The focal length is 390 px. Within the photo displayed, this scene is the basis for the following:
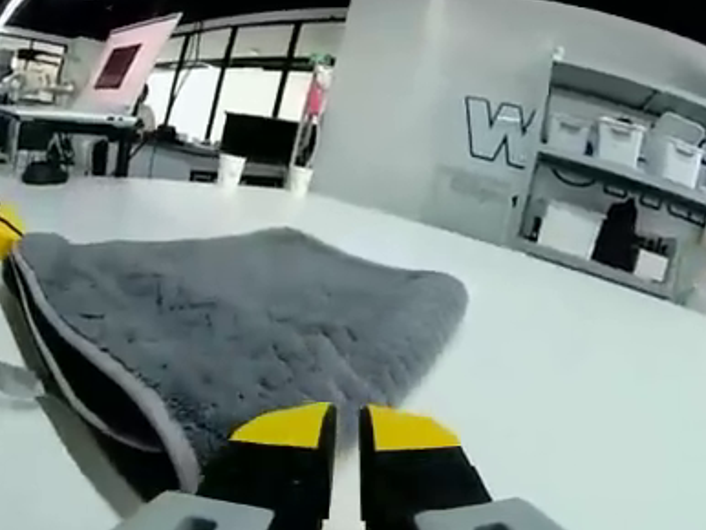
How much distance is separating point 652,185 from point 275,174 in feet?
8.406

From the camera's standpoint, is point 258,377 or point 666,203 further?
point 666,203

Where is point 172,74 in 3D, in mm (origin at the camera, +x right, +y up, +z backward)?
(-2490, 2618, -4482)

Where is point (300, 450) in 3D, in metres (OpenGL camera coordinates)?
(-0.012, -0.043, -0.082)

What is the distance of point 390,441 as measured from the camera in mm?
89

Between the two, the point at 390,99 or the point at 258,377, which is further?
the point at 390,99

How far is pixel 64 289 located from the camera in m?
0.171

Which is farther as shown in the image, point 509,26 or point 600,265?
point 509,26

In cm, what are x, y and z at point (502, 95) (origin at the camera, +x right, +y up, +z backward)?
(110.5, 120.7, -249.0)

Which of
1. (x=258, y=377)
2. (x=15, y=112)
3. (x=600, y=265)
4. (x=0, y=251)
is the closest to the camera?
(x=258, y=377)

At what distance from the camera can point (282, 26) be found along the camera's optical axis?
3717mm

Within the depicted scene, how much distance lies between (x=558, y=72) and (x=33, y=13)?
6505 millimetres

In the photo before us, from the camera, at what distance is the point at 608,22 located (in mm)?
2007

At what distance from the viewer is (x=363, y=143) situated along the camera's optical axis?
2773 mm

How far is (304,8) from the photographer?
3.508m

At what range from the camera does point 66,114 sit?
515 mm

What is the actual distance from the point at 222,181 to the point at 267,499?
96.1 centimetres

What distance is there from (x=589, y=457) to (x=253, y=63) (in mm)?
4665

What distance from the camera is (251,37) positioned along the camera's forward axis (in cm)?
391.5

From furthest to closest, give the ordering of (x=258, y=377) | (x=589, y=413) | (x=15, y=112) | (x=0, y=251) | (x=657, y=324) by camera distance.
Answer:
1. (x=657, y=324)
2. (x=15, y=112)
3. (x=589, y=413)
4. (x=0, y=251)
5. (x=258, y=377)

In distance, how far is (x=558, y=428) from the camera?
21.3 cm

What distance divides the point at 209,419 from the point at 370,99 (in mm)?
2895

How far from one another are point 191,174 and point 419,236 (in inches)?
72.10
